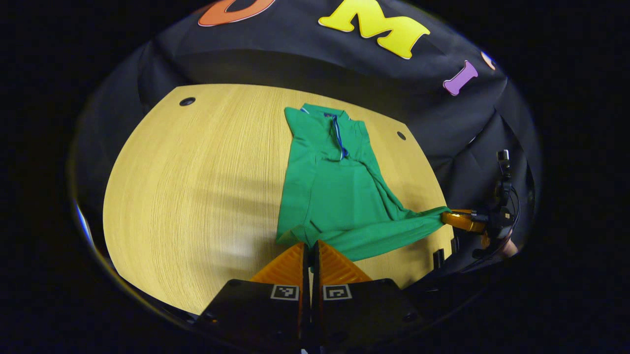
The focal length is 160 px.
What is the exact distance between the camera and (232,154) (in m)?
0.30

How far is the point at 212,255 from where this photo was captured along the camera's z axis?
187mm

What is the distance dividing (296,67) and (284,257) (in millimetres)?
554

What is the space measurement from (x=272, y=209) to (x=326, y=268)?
7.53 inches

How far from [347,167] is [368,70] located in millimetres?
406

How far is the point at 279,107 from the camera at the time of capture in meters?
0.43

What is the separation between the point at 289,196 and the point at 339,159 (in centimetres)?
16.6

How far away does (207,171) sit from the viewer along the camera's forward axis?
26.2cm

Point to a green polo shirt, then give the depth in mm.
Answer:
[339,196], 328 mm

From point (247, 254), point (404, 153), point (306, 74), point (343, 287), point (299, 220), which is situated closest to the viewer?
point (343, 287)

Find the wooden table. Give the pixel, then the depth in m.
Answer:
(197, 172), 0.251 m

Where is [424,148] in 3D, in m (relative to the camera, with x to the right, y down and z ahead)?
(0.602, -0.196, 0.689)

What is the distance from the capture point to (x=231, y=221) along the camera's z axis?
0.23 m

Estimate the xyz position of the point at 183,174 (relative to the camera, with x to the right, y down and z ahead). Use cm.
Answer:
(-26.0, -1.4, 23.5)

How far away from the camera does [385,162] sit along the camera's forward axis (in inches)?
17.99

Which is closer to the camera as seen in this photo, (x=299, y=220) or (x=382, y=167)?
(x=299, y=220)

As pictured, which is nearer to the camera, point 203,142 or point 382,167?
point 203,142

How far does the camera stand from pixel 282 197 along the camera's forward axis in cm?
28.6

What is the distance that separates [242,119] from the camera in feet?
1.20
